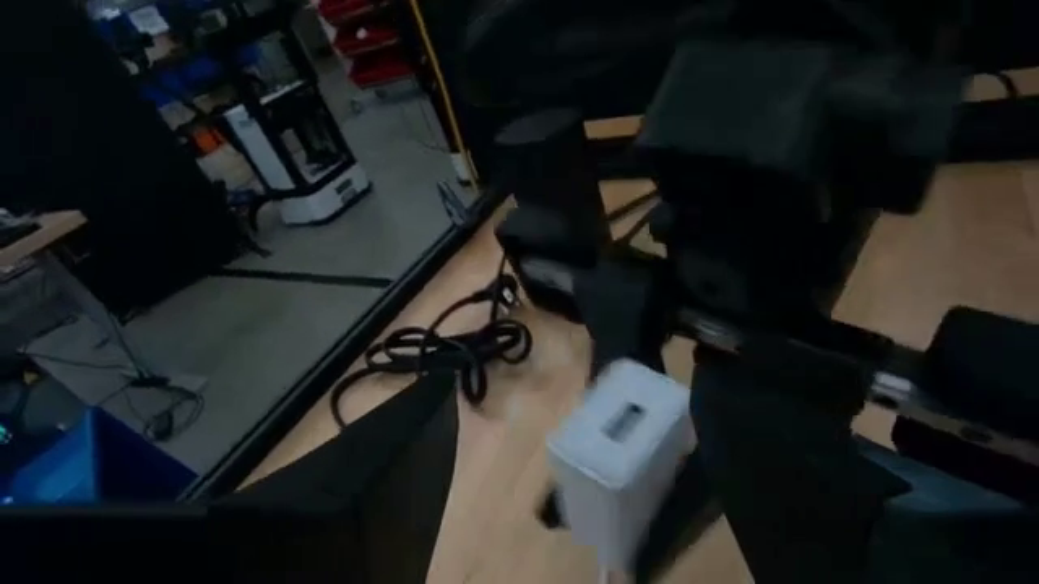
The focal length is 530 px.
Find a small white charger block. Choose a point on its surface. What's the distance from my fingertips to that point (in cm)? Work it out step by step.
Where the fingertips would meet: pixel (572, 388), depth ≈ 11.0 cm
Small white charger block: pixel (622, 440), depth ≈ 13.2 cm
Ahead = object depth − fingertip depth = 13.2 − 11.0 = 2.2 cm
Right of the fingertips ≈ 1.5 cm
Down from the fingertips ≈ 1.7 cm
Total distance = √(ahead² + right² + down²) = √(2.2² + 1.5² + 1.7²) = 3.2 cm
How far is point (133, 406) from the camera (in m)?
2.091
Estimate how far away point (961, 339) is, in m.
0.129
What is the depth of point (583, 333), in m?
0.409
